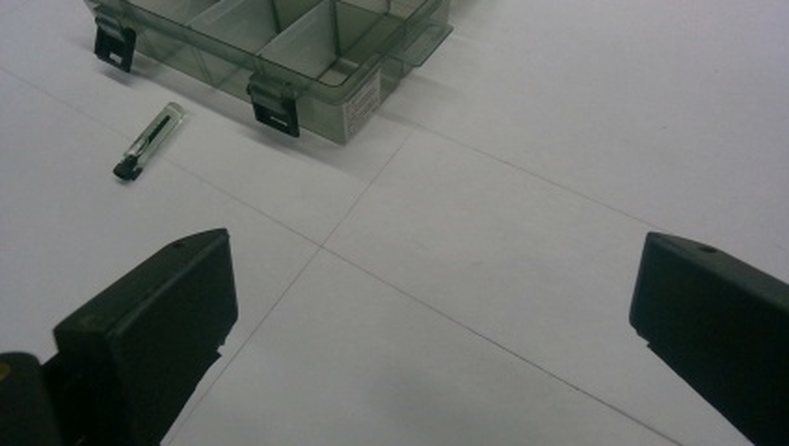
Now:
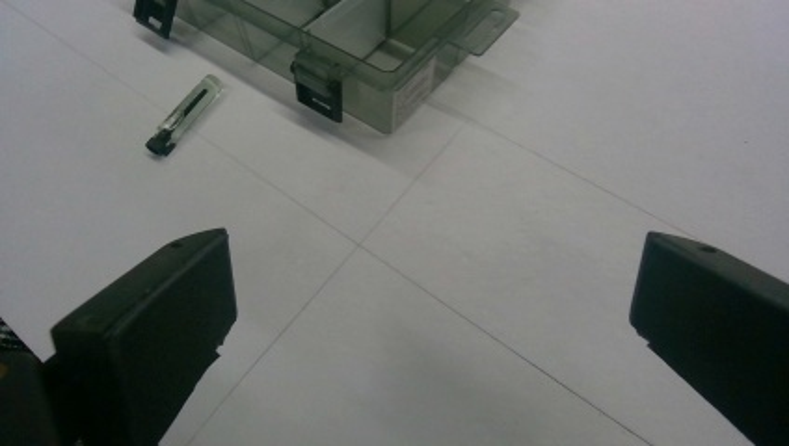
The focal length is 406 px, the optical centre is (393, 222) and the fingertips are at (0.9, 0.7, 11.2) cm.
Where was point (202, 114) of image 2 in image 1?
[166, 139]
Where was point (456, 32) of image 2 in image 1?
[397, 47]
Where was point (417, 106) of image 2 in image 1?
[369, 117]
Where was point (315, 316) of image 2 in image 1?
[284, 316]
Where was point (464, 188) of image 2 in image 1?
[416, 187]
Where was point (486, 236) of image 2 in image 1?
[441, 230]
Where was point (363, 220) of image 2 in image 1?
[324, 223]
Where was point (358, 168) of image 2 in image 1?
[316, 177]
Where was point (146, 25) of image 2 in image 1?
[107, 60]
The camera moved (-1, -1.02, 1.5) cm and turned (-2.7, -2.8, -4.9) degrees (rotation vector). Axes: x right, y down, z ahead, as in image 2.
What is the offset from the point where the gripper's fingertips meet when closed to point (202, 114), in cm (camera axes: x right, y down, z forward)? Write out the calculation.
Same point in image 1: (166, 139)
Lens distortion: small
Corrected for the turn = (166, 139) rotated by (2.7, 2.8, 4.9) degrees = (197, 103)
Shift in y = 103 - 114 = -11 px
Pixels from centre = 103 - 222 = -119 px
Depth = (focal length × move down - pixels from centre × move ahead) / shift = (406 × (-1.02) - (-119) × 1.5) / (-11) = (-414.12 - (-178.5)) / (-11) = -235.62 / (-11) = 21.4 cm
Right of the camera = (x - centre x) × depth / focal length = (202 - 393) × 21.4 / 406 = -10.1 cm
Down from the camera = (y - centre y) × depth / focal length = (114 - 222) × 21.4 / 406 = -5.7 cm
Offset = (right, down, depth) - fingertips = (-10.1, -5.7, 21.4) - (0.9, 0.7, 11.2) = (-11.0, -6.4, 10.2) cm
If I closed now, would that point be between the fingertips? no
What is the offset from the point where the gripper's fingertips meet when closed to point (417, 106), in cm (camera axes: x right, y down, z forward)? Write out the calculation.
Same point in image 1: (369, 117)
Lens distortion: small, but there's too little parallax to triangulate reliably
Depth by eye ≈ 21.2 cm
Right of the camera = (x - centre x) × depth / focal length = (417 - 393) × 21.2 / 406 = 1.3 cm
Down from the camera = (y - centre y) × depth / focal length = (106 - 222) × 21.2 / 406 = -6.1 cm
Offset = (right, down, depth) - fingertips = (1.3, -6.1, 21.2) - (0.9, 0.7, 11.2) = (0.4, -6.8, 10.0) cm
If I closed now, would that point be between the fingertips? no
